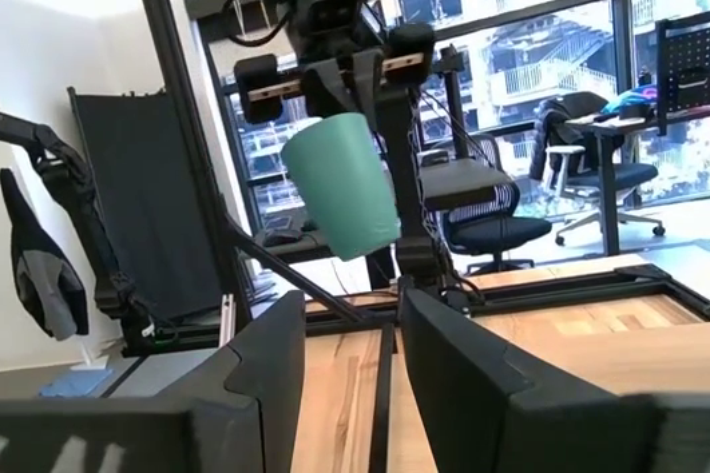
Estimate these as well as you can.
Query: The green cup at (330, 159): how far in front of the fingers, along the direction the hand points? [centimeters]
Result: 23.1 centimeters.
